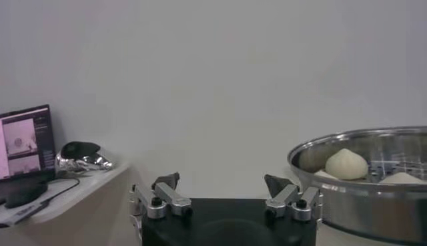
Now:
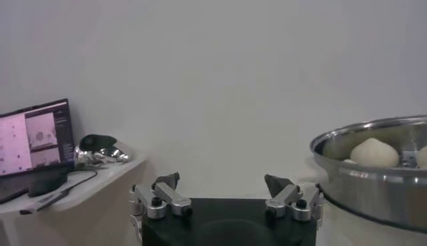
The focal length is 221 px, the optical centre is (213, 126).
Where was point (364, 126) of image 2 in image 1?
[337, 136]
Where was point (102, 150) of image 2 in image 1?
[85, 157]
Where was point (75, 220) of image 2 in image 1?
[55, 228]
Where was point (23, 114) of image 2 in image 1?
[0, 120]
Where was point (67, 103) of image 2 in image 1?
[48, 109]
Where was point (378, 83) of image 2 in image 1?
[354, 93]
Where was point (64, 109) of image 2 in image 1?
[45, 115]
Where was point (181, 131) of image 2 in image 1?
[165, 138]
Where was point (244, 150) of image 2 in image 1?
[228, 157]
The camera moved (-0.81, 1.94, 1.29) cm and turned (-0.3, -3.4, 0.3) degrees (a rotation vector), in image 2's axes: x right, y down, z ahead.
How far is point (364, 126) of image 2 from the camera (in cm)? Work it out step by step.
In image 1: (337, 136)
Lens distortion: small
Corrected for the turn = (337, 136) rotated by (0.3, 3.4, -0.3) degrees = (355, 134)
Disparity in x = 355 − 364 = -9 px, too small to triangulate
Estimated depth ≈ 44.6 cm
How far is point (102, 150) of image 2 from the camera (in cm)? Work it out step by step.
In image 1: (85, 157)
Lens distortion: small
Corrected for the turn = (85, 157) rotated by (0.3, 3.4, -0.3) degrees = (102, 155)
Disparity in y = 155 − 150 = 5 px, too small to triangulate
Estimated depth ≈ 66.7 cm
